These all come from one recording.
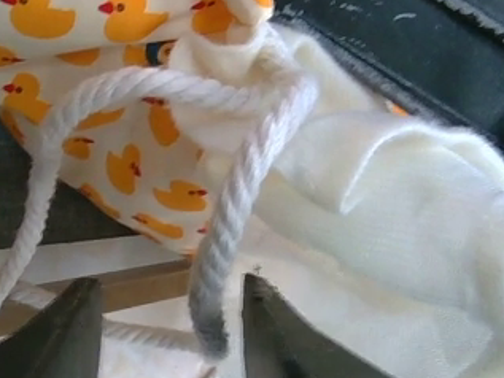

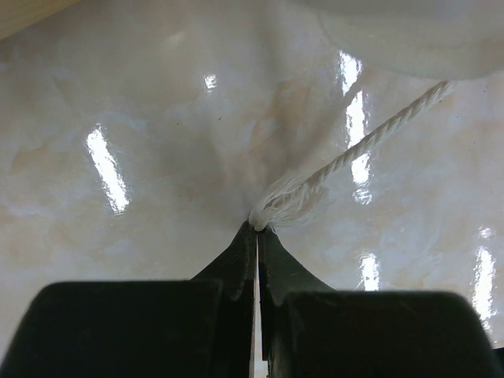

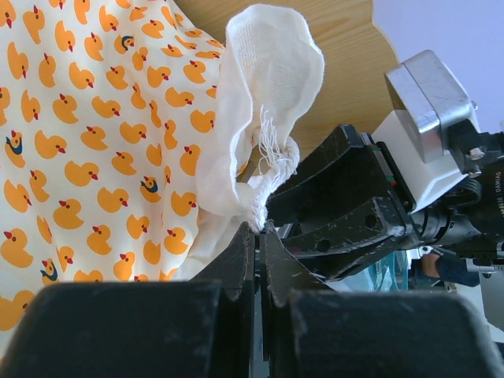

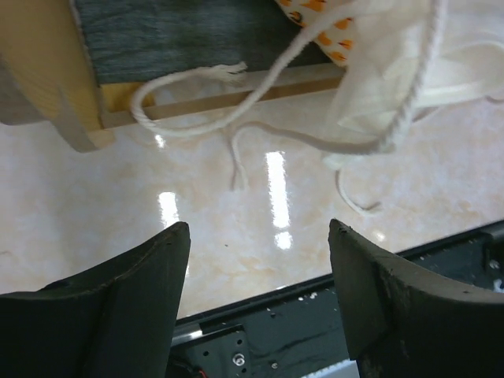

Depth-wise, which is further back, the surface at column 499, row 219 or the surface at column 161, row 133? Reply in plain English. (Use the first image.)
Farther: the surface at column 161, row 133
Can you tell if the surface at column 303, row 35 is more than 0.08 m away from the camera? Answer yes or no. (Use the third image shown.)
yes
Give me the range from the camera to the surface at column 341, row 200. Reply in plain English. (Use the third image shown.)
Approximately 0.202 m.
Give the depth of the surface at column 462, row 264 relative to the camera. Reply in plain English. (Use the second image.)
Approximately 0.168 m.
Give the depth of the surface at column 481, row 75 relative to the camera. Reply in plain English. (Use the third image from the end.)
Looks like 0.130 m.
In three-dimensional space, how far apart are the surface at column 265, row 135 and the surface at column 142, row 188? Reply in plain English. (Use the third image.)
That's roughly 0.083 m.
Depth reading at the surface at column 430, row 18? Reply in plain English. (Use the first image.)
Roughly 0.144 m.
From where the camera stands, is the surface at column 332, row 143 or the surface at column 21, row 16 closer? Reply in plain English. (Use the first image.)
The surface at column 332, row 143 is in front.
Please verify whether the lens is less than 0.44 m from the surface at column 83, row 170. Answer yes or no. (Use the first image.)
yes
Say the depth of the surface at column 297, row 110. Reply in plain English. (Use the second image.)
The depth is 0.131 m.
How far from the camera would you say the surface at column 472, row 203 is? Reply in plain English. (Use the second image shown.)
Estimated at 0.153 m.
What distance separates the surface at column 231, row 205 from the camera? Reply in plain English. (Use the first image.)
Its depth is about 0.109 m.
